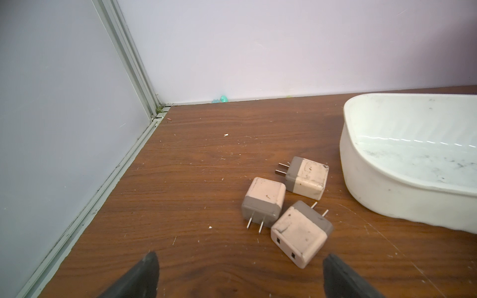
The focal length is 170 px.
To grasp the white tub at <408, 143>, the jaws have to slide right.
The white tub at <408, 143> lies ahead of the gripper tips, along the gripper axis, by 0.169 meters.
